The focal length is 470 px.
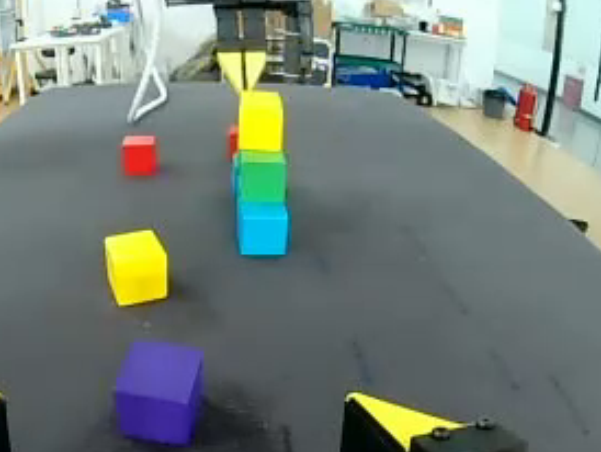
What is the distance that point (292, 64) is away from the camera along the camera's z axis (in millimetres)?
2802

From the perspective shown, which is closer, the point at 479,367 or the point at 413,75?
the point at 479,367

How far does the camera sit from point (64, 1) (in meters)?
3.762

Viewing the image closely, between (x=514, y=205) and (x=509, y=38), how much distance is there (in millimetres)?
5138

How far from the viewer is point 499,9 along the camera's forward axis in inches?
180.84

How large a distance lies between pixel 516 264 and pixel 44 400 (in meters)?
0.337

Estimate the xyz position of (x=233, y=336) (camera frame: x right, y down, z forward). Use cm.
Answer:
(-3.4, 5.8, 23.8)

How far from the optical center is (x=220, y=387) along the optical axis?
205 mm

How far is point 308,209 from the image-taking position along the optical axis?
1.259 feet

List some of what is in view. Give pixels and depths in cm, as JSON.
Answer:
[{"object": "purple cube", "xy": [159, 393], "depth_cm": 15.8}]

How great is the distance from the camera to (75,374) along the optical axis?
195mm

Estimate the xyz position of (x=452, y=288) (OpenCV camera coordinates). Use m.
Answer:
(0.105, 0.041, 0.303)

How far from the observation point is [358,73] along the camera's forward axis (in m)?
4.293

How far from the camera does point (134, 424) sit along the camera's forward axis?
165mm

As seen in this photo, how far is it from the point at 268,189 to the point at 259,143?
36 mm

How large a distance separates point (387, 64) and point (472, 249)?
14.775 feet

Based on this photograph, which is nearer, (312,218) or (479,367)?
(479,367)

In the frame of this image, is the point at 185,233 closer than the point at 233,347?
No
